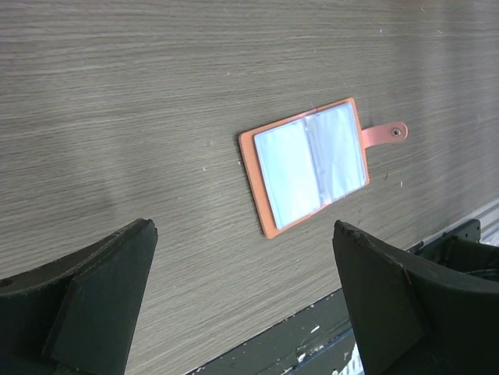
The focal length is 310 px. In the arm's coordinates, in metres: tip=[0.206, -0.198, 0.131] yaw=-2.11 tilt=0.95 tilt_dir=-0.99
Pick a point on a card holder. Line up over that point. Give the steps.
Card holder: pixel (306, 160)
Going straight down, the gripper lands at: (170, 205)
Offset right in the picture ≈ 0.134 m
Offset up in the picture ≈ 0.038 m
Picture right, in the arm's axes = (cos(yaw), sin(yaw)) = (cos(-2.11), sin(-2.11)) = (-0.513, -0.858)
Picture up, in the arm's axes = (-sin(yaw), cos(yaw)) = (0.858, -0.513)
Move = offset right × picture right + offset up × picture up = 0.134 × (-0.513, -0.858) + 0.038 × (0.858, -0.513) = (-0.036, -0.134) m
Target = tip + move = (0.206, -0.198) + (-0.036, -0.134) = (0.170, -0.332) m
Distance to move = √((-0.036)² + (-0.134)²) = 0.139 m
Lined up already (within 0.02 m)? 0.139 ≥ 0.02, so no
